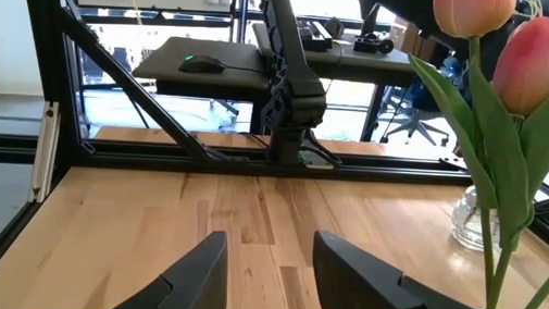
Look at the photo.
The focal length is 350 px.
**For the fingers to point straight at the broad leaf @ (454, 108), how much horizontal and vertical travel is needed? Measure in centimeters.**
right: 10 cm, up: 3 cm

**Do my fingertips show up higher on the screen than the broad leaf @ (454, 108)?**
no

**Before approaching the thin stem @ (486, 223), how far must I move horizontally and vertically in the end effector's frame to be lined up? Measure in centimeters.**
right: 12 cm, down: 3 cm

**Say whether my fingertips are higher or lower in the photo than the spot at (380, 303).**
higher

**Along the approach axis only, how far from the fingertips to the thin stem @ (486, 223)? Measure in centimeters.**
approximately 8 cm

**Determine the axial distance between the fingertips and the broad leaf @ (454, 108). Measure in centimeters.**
approximately 9 cm

